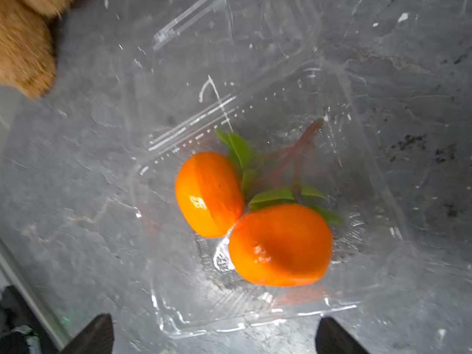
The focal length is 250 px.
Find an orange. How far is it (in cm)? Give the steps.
Location: (281, 237)
Edge pixels: (229, 250), (332, 241)
Size in the image = sqrt((332 - 229)^2 + (250 - 241)^2) = 103 px
Real size: about 5.9 cm
Depth = focal length * real size / size in the image = 250 * 5.9 / 103 = 14.3 cm
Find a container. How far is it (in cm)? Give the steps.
Location: (229, 68)
Edge pixels: (133, 169), (359, 121)
Size in the image = sqrt((359 - 133)^2 + (169 - 121)^2) = 231 px
Real size: about 21.7 cm
Depth = focal length * real size / size in the image = 250 * 21.7 / 231 = 23.5 cm
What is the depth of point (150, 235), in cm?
26.1
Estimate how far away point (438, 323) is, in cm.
15.4
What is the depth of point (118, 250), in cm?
27.9
